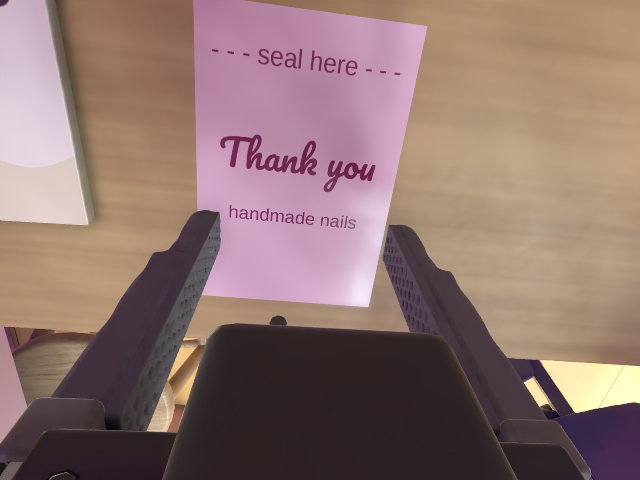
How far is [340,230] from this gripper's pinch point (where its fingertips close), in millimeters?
49

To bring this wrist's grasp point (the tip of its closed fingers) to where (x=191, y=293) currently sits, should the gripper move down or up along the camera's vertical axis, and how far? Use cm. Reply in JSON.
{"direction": "down", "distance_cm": 1.8}

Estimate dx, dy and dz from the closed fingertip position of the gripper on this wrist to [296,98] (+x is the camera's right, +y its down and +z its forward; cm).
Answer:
(-0.4, -6.4, 1.5)

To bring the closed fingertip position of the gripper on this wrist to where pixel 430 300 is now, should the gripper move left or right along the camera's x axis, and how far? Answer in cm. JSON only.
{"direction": "right", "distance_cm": 4.0}

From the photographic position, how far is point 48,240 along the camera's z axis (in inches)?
8.26

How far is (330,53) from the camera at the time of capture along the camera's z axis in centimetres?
17.5

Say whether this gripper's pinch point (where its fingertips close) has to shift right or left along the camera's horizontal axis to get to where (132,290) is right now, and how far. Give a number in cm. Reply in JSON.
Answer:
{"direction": "left", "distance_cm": 4.4}

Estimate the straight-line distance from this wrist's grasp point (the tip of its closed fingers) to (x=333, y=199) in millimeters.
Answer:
45

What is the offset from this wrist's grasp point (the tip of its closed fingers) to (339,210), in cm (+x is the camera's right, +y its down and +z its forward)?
(1.7, -1.4, 4.1)

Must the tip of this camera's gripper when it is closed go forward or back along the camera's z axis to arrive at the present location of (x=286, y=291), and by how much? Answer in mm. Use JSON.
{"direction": "forward", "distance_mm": 62}

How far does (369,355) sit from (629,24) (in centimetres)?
21.4

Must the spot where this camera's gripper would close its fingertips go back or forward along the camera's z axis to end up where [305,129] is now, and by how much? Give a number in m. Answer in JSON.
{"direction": "forward", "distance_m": 0.021}

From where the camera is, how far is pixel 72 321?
234mm

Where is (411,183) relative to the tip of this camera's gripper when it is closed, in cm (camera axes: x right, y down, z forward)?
(5.4, -2.7, 3.6)

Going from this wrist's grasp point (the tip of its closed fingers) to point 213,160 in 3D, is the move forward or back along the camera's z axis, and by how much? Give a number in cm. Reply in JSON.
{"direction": "forward", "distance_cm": 2.6}

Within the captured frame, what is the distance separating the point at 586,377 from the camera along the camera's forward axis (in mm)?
1328

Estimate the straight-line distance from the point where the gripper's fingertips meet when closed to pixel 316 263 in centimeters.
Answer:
5.7

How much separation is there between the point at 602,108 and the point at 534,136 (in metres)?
0.033

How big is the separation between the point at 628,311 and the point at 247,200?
0.244 m

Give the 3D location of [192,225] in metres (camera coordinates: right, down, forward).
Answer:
(-0.047, -0.005, 0.146)
